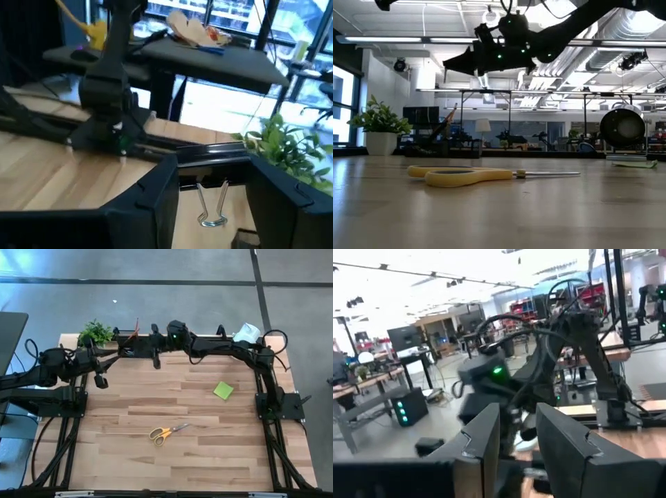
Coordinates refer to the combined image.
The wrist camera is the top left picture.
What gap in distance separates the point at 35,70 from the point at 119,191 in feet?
8.596

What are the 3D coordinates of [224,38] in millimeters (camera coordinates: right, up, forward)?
(253, 376, 958)

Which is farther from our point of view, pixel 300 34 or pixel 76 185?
pixel 300 34

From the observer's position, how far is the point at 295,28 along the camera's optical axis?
2839mm

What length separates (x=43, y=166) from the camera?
0.418m

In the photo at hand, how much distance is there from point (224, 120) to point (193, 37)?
6.243 ft

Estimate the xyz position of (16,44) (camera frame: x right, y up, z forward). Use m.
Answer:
(-1.439, 0.778, 2.352)

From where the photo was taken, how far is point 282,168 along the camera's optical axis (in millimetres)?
311

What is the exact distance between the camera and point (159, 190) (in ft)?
0.227

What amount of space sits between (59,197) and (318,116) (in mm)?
3513

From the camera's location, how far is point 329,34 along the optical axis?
2.753m

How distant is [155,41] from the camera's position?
2.631 feet

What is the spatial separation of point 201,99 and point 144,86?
2.339 metres

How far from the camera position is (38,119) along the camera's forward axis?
0.481 meters

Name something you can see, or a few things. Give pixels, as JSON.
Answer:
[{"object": "binder clip", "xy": [212, 207]}]

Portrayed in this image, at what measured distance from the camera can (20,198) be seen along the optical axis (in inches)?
14.03

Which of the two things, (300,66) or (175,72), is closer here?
(175,72)

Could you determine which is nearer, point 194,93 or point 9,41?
point 9,41
